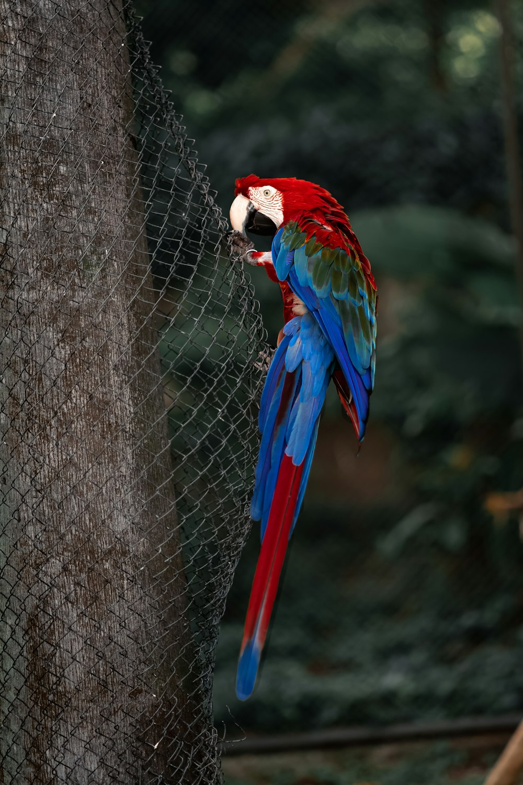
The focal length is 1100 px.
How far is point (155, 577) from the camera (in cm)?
146.0
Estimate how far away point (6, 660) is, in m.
1.430
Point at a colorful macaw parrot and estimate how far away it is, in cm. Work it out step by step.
Position in the image: (301, 362)
Opposite edges: (246, 696), (317, 186)
Size in the image = sqrt((317 - 246)**2 + (696 - 186)**2) = 515 px
Real size ~ 75.0 cm
Depth = focal length * real size / size in the image = 1100 * 75.0 / 515 = 160.2 cm
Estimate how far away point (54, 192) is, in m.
1.438
